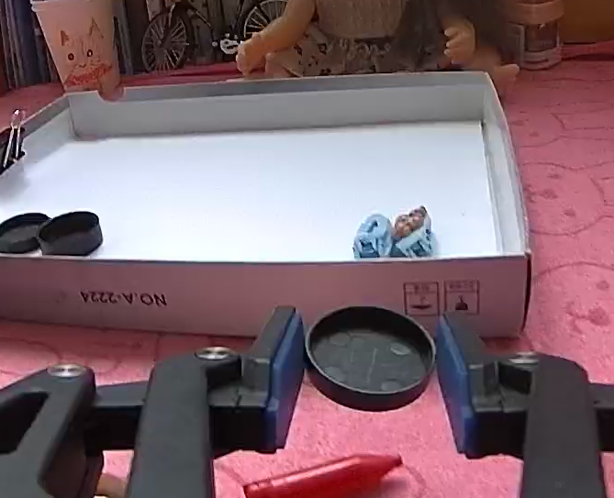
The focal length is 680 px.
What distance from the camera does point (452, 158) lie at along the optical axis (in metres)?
0.381

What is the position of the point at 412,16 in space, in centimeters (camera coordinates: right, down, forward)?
(7.8, -17.3, 48.7)

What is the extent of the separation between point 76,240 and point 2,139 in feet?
0.401

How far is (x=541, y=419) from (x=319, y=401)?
155 mm

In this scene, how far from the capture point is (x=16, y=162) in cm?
41.6

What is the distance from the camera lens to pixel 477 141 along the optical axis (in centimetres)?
39.4

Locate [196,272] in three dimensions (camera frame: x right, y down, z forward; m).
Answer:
(-0.040, 0.009, 0.248)

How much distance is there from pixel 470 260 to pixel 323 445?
0.078m

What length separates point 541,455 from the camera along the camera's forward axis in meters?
0.071

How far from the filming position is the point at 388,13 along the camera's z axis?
0.494 meters

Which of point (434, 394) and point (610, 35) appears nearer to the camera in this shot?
point (434, 394)

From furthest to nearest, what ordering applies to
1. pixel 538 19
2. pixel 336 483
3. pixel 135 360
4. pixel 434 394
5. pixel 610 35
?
pixel 610 35 → pixel 538 19 → pixel 135 360 → pixel 434 394 → pixel 336 483

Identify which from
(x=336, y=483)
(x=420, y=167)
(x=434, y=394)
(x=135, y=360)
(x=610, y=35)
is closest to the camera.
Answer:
(x=336, y=483)

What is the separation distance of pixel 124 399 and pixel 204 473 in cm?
2.7

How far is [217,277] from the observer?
247 mm

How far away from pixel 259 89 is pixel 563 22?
28.1 centimetres

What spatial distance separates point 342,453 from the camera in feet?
0.684

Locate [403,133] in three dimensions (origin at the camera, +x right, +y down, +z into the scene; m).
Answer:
(0.060, -0.072, 0.418)

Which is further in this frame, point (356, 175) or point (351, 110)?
point (351, 110)

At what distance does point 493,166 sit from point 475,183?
0.53 inches

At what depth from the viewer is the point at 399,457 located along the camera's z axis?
19.5 centimetres

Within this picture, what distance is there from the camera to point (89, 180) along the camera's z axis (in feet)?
1.350

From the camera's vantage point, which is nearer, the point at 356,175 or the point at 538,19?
the point at 356,175
